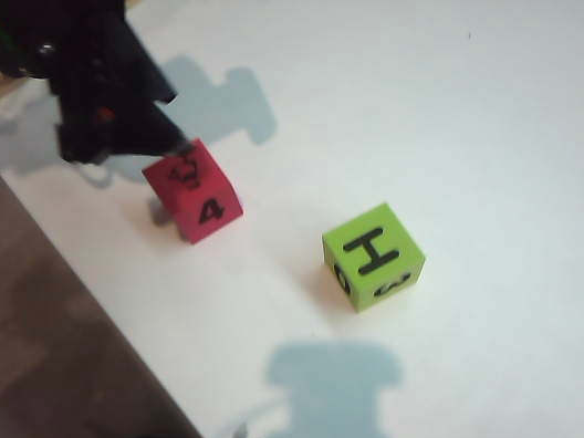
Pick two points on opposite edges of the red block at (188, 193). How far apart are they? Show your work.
Actual span ≈ 4.8 cm
Endpoints: (167, 208), (223, 172)
Apparent span = √((223 - 167)² + (208 - 172)²) = 67 px
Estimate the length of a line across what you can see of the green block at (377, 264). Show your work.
Actual span ≈ 6.1 cm
Endpoints: (354, 219), (393, 294)
Apparent span = √((393 - 354)² + (294 - 219)²) = 85 px
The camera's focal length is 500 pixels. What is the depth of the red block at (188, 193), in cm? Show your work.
Distance from the camera = focal length × actual span / apparent span = 500 × 4.8 / 67 = 35.8 cm
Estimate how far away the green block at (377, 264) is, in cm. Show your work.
Distance from the camera = focal length × actual span / apparent span = 500 × 6.1 / 85 = 35.9 cm
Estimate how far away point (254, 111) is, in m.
0.450
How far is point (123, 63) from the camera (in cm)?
23.8
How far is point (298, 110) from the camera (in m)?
0.445
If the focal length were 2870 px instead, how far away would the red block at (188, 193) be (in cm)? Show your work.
Distance from the camera = focal length × actual span / apparent span = 2870 × 4.8 / 67 = 205.6 cm
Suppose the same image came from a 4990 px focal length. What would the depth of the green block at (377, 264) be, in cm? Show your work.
Distance from the camera = focal length × actual span / apparent span = 4990 × 6.1 / 85 = 358.1 cm
